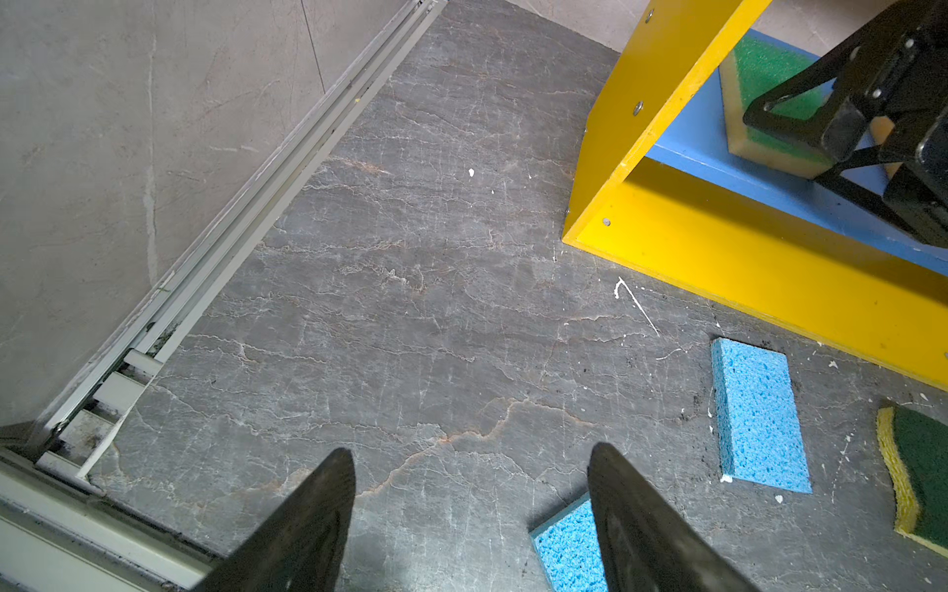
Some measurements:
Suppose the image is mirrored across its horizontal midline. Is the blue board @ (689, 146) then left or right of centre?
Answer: Right.
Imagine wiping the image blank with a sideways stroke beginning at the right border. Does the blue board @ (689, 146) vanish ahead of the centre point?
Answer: Yes.
